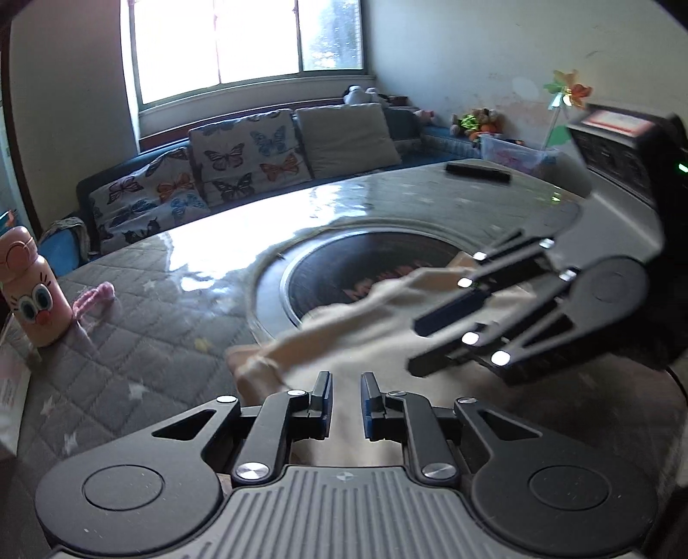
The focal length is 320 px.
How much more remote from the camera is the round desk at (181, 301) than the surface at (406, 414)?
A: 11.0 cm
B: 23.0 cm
B
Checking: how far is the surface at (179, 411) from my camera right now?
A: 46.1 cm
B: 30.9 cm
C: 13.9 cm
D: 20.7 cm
D
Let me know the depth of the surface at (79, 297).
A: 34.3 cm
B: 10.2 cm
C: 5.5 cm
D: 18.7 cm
A
